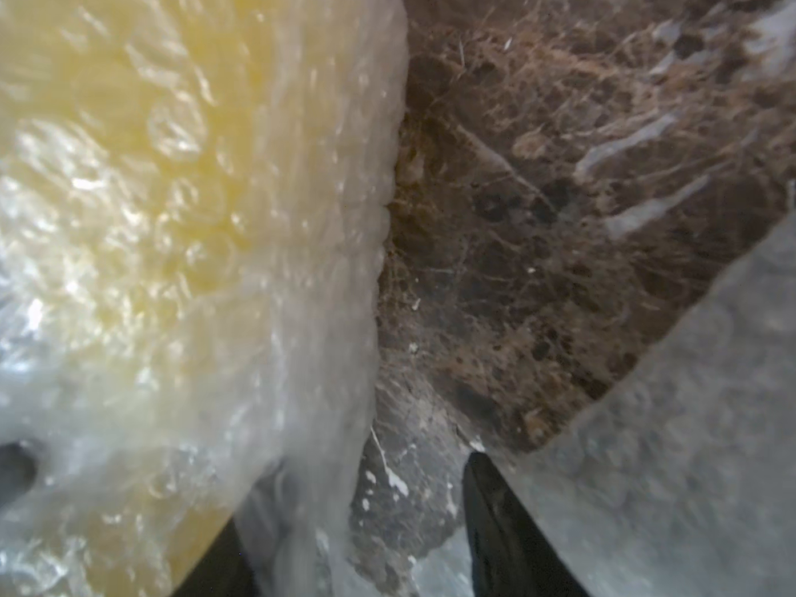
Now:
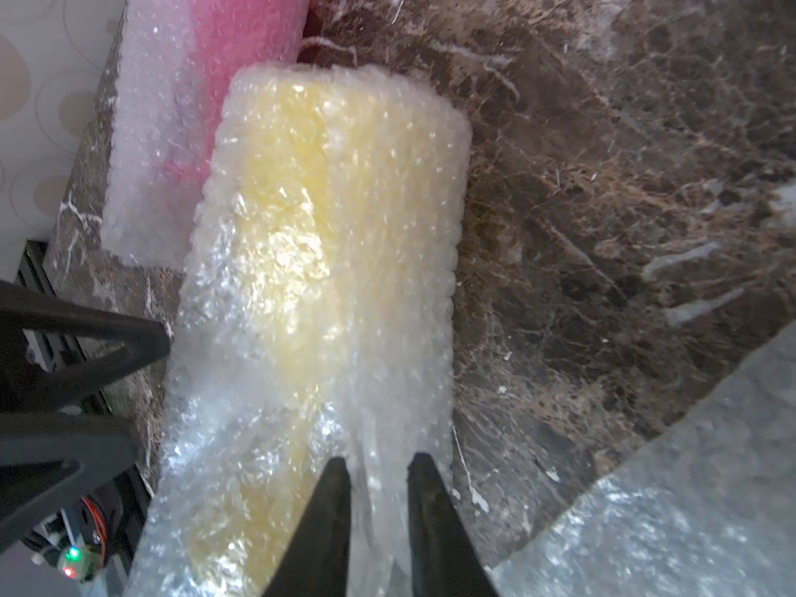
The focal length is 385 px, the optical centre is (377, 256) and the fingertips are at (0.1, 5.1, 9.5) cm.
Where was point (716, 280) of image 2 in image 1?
[672, 168]
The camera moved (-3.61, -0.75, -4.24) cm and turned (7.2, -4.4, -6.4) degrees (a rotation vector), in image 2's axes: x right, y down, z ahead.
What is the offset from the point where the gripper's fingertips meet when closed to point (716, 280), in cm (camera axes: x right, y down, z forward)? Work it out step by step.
In image 1: (672, 168)
Lens distortion: small, but non-square pixels can throw off triangulation
Estimated depth ≈ 13.1 cm
Right of the camera = (x − centre x) × depth / focal length = (716 − 377) × 13.1 / 385 = 11.5 cm
Down from the camera = (y − centre y) × depth / focal length = (280 − 256) × 13.1 / 385 = 0.8 cm
From the fingertips = (right, down, depth) − fingertips = (11.5, 0.8, 13.1) − (0.1, 5.1, 9.5) = (11.4, -4.3, 3.6) cm
If I closed now, would that point be between the fingertips? no
